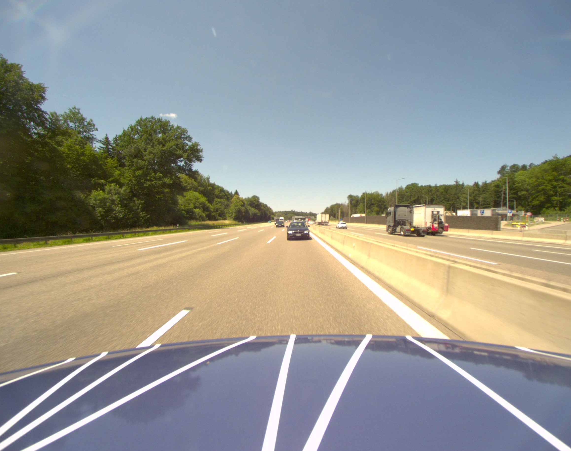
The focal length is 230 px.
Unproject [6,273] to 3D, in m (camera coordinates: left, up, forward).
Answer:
(10.18, -1.76, 8.64)

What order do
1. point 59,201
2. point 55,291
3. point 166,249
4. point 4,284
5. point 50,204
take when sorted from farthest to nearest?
point 59,201, point 50,204, point 166,249, point 4,284, point 55,291

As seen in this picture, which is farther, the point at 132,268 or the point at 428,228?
the point at 428,228

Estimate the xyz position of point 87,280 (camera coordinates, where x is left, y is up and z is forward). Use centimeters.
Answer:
(595, -166, 703)

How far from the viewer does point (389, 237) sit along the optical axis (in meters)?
24.1

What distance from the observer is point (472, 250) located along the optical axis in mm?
14288

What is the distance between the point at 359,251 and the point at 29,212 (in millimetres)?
38416

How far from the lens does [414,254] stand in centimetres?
1202

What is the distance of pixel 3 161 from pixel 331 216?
216ft

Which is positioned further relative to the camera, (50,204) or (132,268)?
(50,204)

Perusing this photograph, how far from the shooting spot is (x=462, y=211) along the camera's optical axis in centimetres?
5340

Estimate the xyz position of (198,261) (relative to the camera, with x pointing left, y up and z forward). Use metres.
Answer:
(3.67, -1.53, 9.74)

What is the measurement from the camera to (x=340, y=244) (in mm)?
11010

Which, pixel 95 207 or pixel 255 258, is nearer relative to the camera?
pixel 255 258

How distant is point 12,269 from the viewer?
935cm

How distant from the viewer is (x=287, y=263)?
8734mm

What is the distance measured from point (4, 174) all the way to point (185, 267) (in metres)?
33.4

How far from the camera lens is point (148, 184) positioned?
145ft

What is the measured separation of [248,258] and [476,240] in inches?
941

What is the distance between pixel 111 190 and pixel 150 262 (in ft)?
130

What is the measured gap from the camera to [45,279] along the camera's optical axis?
7403 mm

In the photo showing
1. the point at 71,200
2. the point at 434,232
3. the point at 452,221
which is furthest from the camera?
the point at 71,200

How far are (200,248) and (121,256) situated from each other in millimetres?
4165
